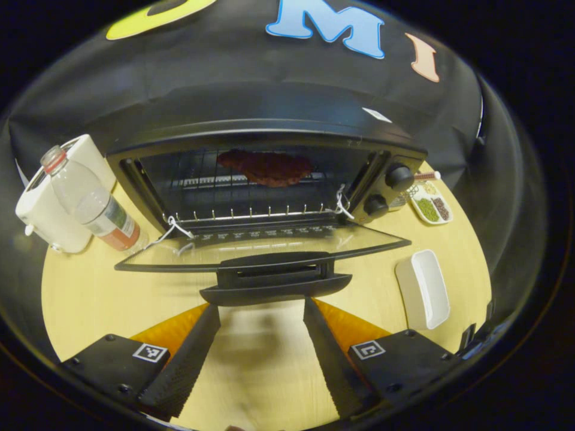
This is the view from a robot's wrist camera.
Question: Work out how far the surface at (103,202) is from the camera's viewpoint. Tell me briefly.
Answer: The camera sees the surface at (103,202) at a depth of 0.15 metres.

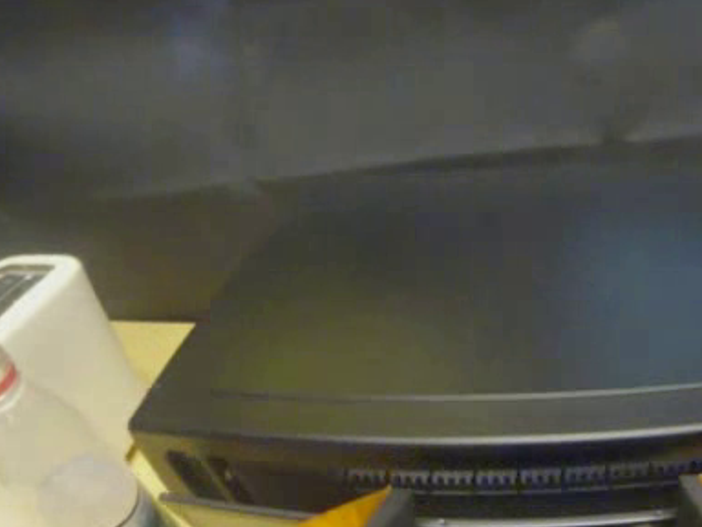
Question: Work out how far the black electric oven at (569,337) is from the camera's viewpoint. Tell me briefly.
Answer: The camera sees the black electric oven at (569,337) at a depth of 0.19 metres.

